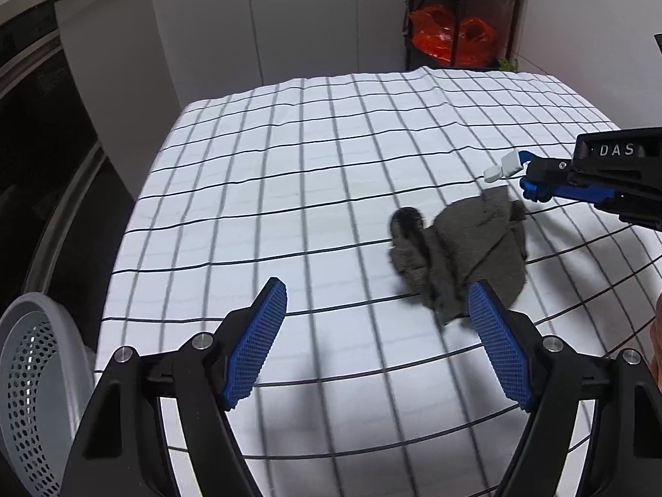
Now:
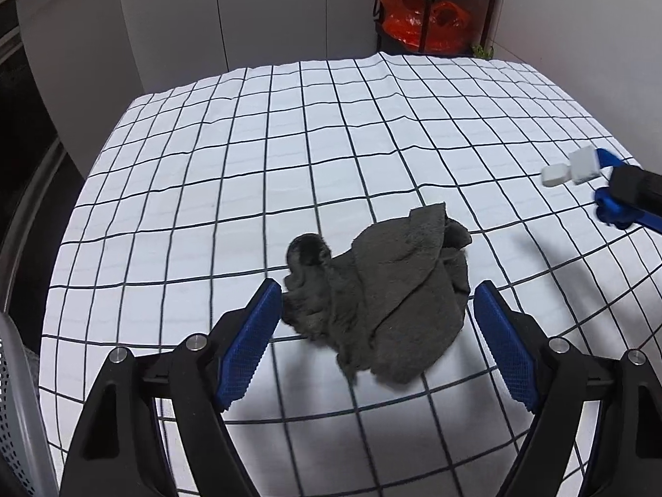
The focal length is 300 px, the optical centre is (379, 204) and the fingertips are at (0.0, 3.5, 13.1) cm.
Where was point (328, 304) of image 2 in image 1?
[427, 261]
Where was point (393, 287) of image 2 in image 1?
[477, 245]
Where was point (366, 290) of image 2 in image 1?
[454, 251]
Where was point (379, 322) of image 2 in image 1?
[469, 271]
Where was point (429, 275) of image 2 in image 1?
[502, 237]
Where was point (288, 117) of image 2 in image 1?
[354, 121]
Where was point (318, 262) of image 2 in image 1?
[414, 230]
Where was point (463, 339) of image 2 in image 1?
[527, 292]
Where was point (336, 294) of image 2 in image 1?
[434, 252]
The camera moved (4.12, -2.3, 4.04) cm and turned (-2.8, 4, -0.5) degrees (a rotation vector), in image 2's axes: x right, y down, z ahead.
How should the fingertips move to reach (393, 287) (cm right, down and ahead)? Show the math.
In image 1: (477, 245)
Lens distortion: too large to triangulate
Depth ≈ 13.7 cm
Right of the camera = (x - centre x) × depth / focal length = (393 - 379) × 13.7 / 300 = 0.6 cm
Down from the camera = (y - centre y) × depth / focal length = (287 - 204) × 13.7 / 300 = 3.8 cm
Offset = (right, down, depth) - fingertips = (0.6, 3.8, 13.7) - (0.0, 3.5, 13.1) = (0.6, 0.3, 0.6) cm
Would the fingertips close on that exact spot? maybe
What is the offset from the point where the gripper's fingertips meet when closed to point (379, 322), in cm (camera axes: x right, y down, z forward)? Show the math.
In image 1: (469, 271)
Lens distortion: too large to triangulate
Depth ≈ 13.1 cm
Right of the camera ≈ 0.0 cm
Down from the camera ≈ 5.4 cm
Offset = (right, down, depth) - fingertips = (0.0, 5.4, 13.1) - (0.0, 3.5, 13.1) = (0.0, 1.9, 0.0) cm
Would the fingertips close on that exact spot? no
